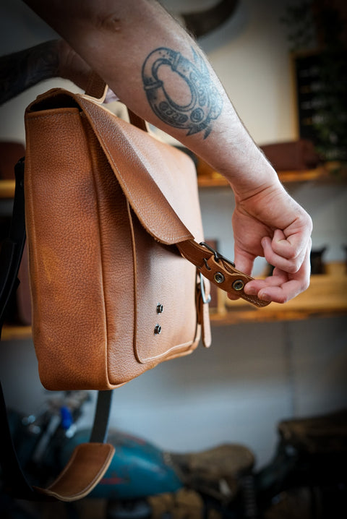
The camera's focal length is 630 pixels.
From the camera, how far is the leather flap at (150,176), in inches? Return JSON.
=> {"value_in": 26.1}
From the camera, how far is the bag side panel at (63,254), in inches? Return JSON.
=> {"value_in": 24.1}
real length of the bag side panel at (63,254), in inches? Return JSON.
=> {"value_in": 10.7}
